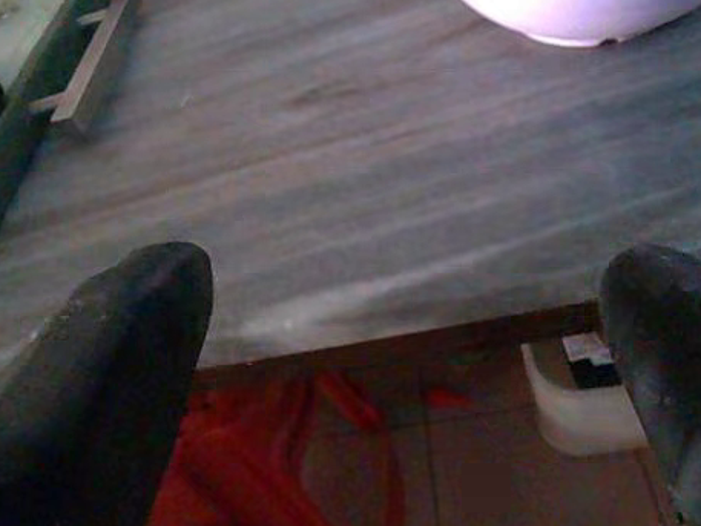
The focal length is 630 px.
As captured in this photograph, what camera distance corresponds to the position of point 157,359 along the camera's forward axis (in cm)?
7.8

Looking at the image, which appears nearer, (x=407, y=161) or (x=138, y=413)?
(x=138, y=413)

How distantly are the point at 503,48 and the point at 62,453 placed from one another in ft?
0.733

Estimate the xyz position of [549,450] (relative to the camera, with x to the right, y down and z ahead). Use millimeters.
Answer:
(268, 251, 838)

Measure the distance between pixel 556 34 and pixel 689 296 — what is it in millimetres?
164

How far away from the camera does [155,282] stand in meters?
0.083

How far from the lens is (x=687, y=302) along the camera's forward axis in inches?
3.16

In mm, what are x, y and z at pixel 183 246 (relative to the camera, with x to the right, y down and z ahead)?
(-26, -3, 99)

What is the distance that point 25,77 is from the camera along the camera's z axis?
0.909ft

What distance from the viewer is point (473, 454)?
2.805 ft

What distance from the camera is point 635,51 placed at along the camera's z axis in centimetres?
21.8

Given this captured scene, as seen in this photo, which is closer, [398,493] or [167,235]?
[167,235]

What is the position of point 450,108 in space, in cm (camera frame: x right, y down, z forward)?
(3.6, -5.6, 22.4)

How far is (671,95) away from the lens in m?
0.201

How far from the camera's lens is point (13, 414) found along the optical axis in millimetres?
61

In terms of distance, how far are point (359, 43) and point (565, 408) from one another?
1.982ft

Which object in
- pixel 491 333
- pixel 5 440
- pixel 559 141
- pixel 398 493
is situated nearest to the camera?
pixel 5 440

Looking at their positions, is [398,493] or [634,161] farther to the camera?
[398,493]

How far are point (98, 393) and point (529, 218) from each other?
14.4 centimetres

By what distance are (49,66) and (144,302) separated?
26.1 centimetres

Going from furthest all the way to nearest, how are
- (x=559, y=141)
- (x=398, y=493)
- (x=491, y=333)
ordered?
(x=398, y=493) → (x=559, y=141) → (x=491, y=333)

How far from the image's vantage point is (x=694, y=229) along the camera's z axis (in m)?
0.167

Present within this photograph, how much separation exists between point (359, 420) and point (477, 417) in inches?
6.57
